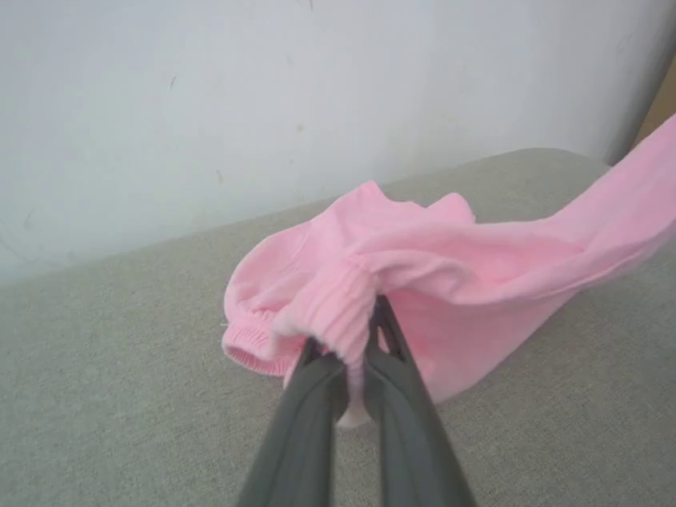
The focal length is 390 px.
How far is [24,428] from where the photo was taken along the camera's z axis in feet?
0.829

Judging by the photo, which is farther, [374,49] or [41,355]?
[374,49]

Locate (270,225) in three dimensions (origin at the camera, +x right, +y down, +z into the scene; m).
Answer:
(-0.076, -0.031, 0.454)

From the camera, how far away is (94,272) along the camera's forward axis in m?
0.397

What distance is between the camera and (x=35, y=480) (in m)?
0.225

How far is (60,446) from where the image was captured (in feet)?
0.790

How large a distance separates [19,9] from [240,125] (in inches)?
9.89

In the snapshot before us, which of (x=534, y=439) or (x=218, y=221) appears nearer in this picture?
(x=534, y=439)

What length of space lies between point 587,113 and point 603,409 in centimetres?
87.8

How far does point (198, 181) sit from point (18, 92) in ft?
0.699

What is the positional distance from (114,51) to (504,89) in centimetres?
63.9

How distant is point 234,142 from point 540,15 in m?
0.593

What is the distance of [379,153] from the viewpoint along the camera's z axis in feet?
2.260

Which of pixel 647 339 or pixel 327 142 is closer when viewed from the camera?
pixel 647 339

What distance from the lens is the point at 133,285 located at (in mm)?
375

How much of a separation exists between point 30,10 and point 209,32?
7.00 inches

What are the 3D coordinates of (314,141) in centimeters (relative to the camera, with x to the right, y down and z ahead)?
(-3.8, -17.5, 62.6)

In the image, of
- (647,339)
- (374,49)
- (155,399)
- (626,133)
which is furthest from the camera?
(626,133)

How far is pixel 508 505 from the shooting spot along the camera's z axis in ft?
0.676

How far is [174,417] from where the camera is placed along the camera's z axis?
0.252 metres

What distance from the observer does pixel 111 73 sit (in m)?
0.476

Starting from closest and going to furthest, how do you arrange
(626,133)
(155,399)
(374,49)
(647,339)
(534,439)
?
(534,439) < (155,399) < (647,339) < (374,49) < (626,133)

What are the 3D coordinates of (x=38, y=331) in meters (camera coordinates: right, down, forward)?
(-0.244, 0.064, 0.328)
